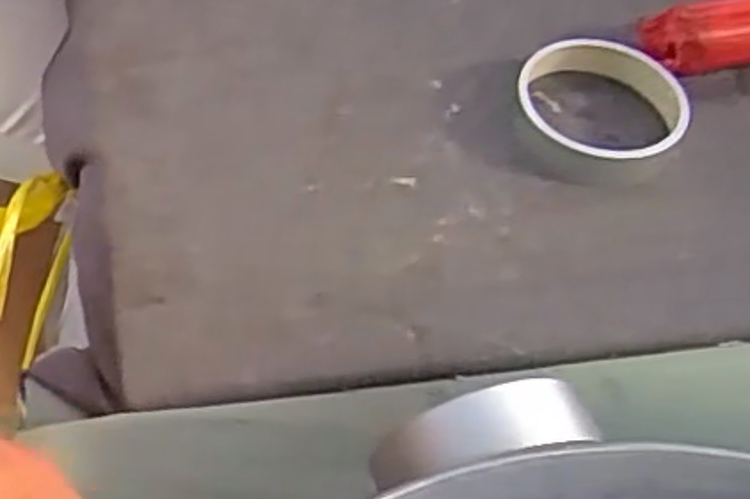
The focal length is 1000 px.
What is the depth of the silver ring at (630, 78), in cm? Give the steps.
Edge pixels: (516, 110), (691, 110)
Physical size ≈ 6.9 cm
Size in pixels = 691 - 516 = 175 px
Distance from the camera = focal length × physical size / size in pixels = 1000 × 6.9 / 175 = 39.4 cm
